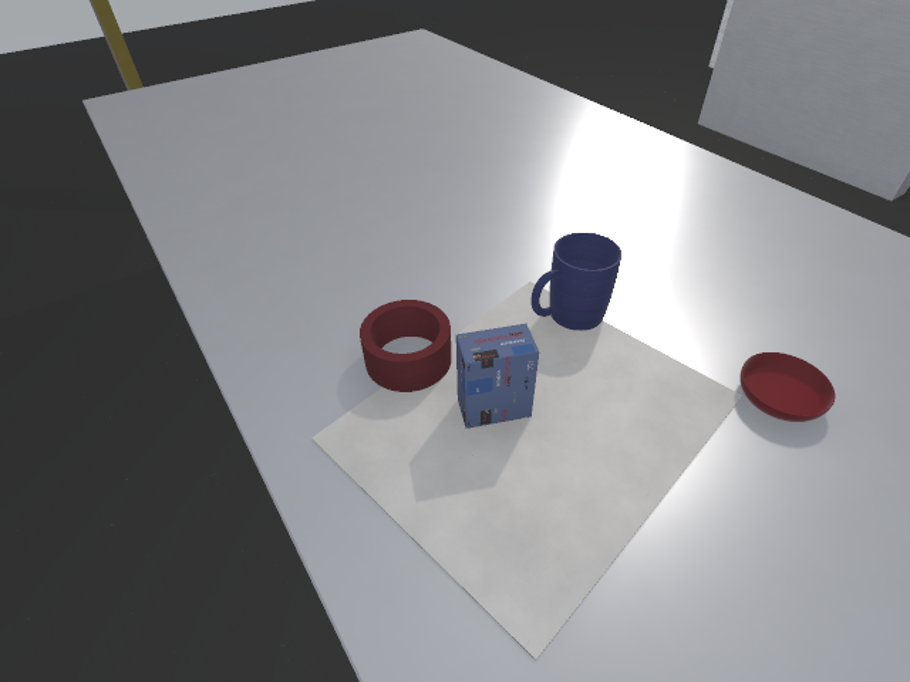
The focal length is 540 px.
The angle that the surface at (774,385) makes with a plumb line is 90°.
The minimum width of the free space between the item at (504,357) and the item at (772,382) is 221 mm.
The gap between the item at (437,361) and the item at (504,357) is 34 mm.
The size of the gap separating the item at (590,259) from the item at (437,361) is 98 mm.
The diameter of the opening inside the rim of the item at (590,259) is 72 mm.
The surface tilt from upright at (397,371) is 0°.
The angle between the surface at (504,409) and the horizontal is 90°.
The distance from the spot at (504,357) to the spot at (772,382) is 311 mm.
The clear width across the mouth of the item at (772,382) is 85 mm.
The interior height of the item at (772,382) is 17 mm.
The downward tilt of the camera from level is 44°.
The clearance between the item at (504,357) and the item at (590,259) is 89 mm.
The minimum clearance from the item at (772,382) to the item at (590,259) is 157 mm.
